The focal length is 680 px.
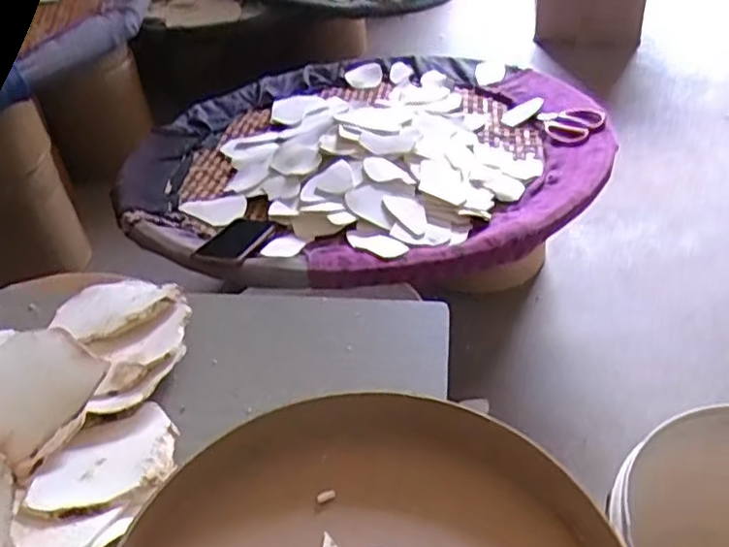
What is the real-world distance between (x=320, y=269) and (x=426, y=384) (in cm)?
37.8

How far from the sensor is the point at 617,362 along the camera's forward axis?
1.15 m

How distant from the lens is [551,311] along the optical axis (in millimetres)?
1229

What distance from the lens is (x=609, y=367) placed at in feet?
3.77

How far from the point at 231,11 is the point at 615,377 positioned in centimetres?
147.5

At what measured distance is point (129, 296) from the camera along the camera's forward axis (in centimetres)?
62.1

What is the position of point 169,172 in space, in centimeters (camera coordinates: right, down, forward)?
(-36.7, -19.1, 127.4)

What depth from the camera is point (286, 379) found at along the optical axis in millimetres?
575

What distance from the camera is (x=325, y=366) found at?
0.58 meters

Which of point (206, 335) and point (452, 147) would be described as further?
point (452, 147)

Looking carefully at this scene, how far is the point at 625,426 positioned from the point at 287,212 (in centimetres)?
64.1

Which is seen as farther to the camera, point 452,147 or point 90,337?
point 452,147

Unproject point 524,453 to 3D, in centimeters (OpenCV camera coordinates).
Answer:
(11.0, 12.3, 46.3)

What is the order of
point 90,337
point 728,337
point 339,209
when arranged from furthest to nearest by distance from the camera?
1. point 728,337
2. point 339,209
3. point 90,337

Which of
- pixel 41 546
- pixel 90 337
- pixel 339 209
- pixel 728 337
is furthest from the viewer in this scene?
pixel 728 337

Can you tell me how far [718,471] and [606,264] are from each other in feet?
2.03

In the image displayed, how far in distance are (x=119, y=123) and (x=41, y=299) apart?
1.08 metres

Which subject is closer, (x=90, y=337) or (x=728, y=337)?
(x=90, y=337)

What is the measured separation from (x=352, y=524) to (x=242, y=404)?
0.15m

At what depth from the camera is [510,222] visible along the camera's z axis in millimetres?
979

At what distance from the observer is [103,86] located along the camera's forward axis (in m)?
1.59

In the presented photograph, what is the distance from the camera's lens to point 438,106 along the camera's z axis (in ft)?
4.44

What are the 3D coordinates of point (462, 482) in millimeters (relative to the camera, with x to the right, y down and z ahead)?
(68, 144, 468)
